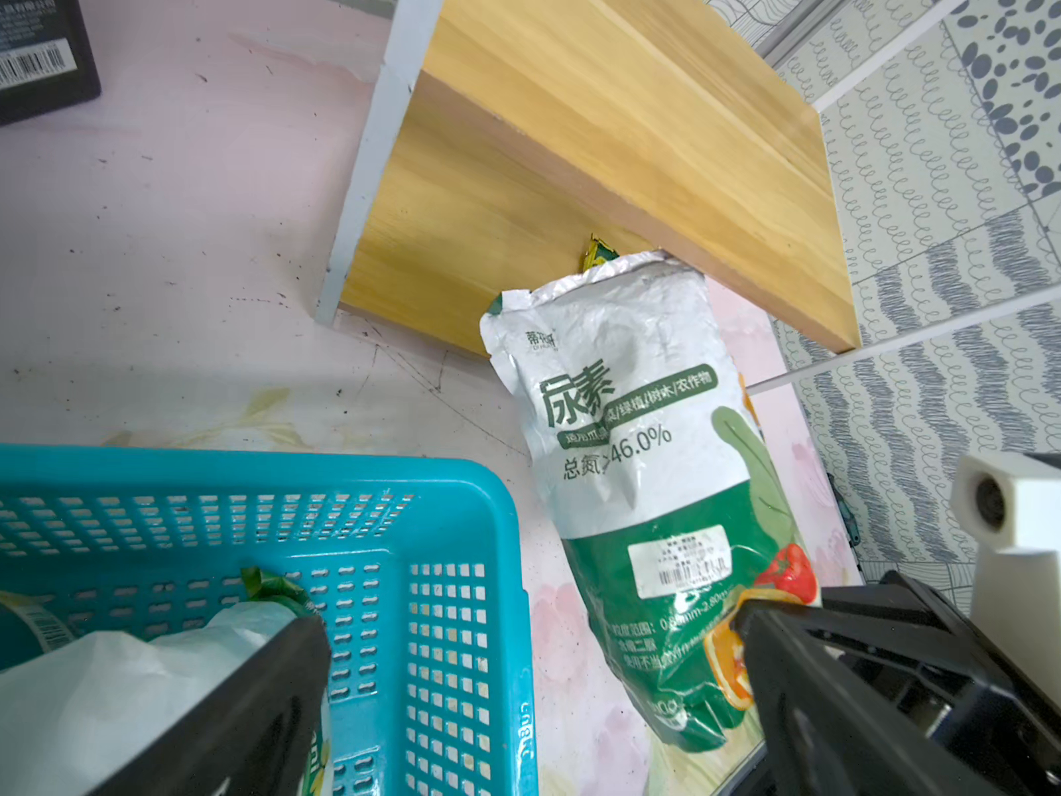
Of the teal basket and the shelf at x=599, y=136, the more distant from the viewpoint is the teal basket.
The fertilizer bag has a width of 0.094 meters.
